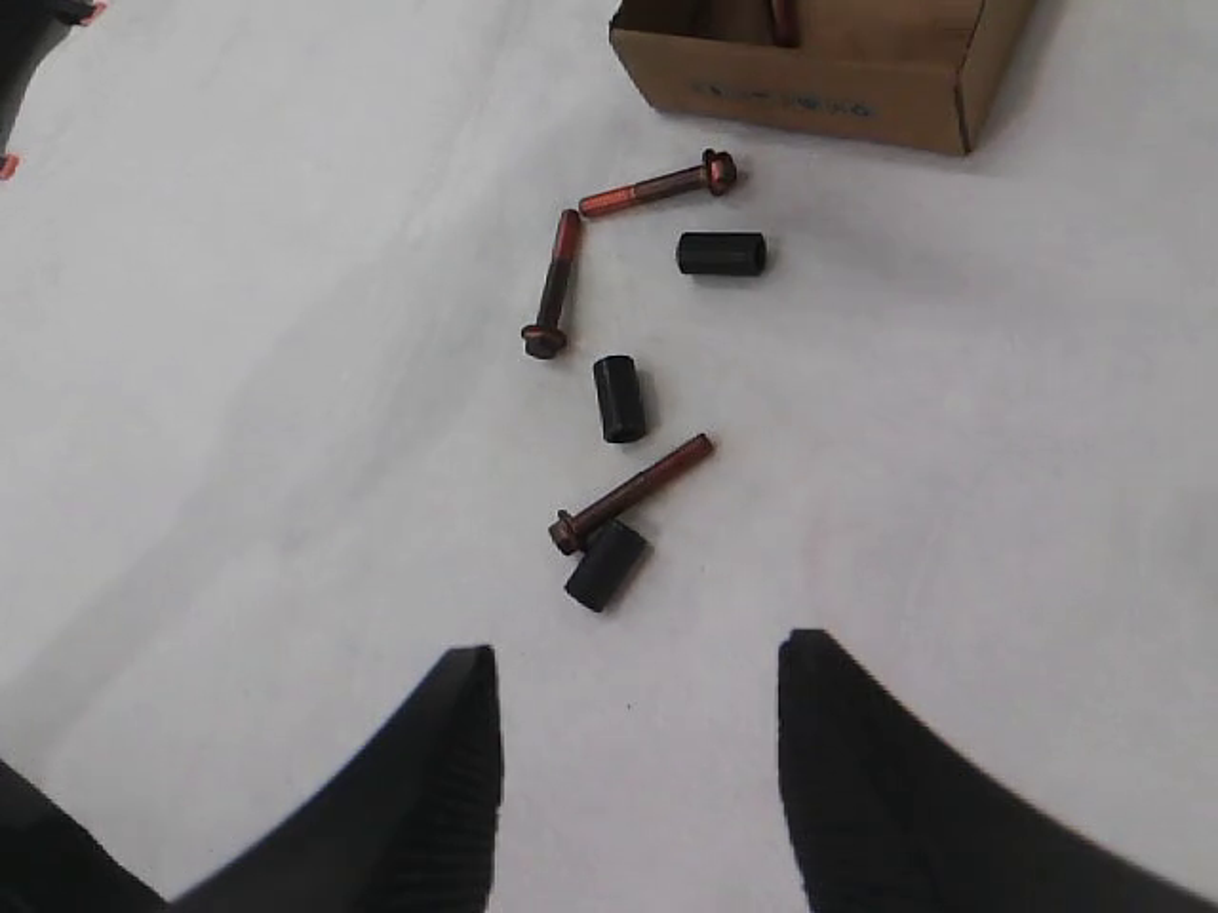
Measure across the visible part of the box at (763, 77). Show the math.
Physical span ≈ 14.3 cm
Edge pixels: (632, 77), (1001, 77)
Apparent span = 1001 - 632 = 369 px
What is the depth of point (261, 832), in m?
0.389
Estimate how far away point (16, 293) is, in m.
0.574
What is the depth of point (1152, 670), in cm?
27.6
